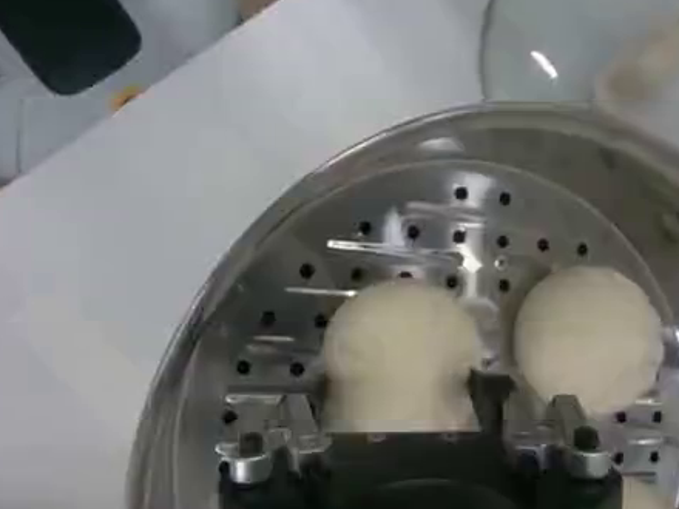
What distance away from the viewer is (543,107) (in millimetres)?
179

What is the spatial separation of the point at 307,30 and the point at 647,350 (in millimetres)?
327

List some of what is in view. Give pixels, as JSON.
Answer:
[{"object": "glass cover", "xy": [605, 53]}]

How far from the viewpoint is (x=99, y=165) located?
366 millimetres

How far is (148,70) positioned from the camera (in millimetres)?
859

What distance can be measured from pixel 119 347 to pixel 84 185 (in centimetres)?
11.6

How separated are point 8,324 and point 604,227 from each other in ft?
1.252

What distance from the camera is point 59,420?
354mm

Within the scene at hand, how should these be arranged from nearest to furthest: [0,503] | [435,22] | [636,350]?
[636,350] → [0,503] → [435,22]

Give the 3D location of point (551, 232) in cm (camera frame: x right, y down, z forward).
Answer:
(11.3, -1.2, 26.0)

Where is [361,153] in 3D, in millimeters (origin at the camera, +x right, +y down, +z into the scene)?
(8, -34, 170)

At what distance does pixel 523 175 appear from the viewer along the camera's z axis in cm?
25.5

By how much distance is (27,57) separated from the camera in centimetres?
79.7

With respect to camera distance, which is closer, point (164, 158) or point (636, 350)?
point (636, 350)

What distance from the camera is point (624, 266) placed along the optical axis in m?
0.265

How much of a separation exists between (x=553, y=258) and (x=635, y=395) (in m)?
0.078

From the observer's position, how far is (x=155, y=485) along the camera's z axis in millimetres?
205

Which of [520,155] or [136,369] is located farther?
[136,369]
